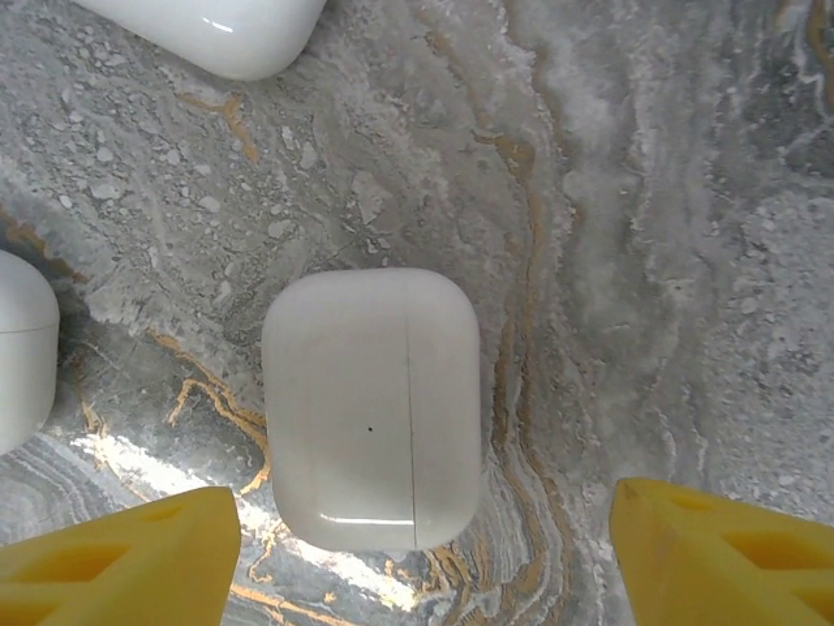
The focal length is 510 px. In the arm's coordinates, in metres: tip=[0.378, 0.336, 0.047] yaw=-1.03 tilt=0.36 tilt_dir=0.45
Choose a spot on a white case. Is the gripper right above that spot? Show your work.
White case: at (372, 378)
Where the gripper would land: (423, 490)
Gap right in the image ≈ -0.009 m
Gap up in the image ≈ 0.023 m
Image right, in the arm's axes = (cos(yaw), sin(yaw)) = (cos(-1.03), sin(-1.03)) = (0.515, -0.857)
Image up, in the arm's axes = (-sin(yaw), cos(yaw)) = (0.857, 0.515)
Move = gap right × image right + gap up × image up = -0.009 × (0.515, -0.857) + 0.023 × (0.857, 0.515) = (0.015, 0.020) m
New position = tip + move = (0.378, 0.336) + (0.015, 0.020) = (0.393, 0.356) m
Distance to move = √(0.015² + 0.020²) = 0.025 m
Lined up (within 0.02 m)? 0.025 ≥ 0.02, so no
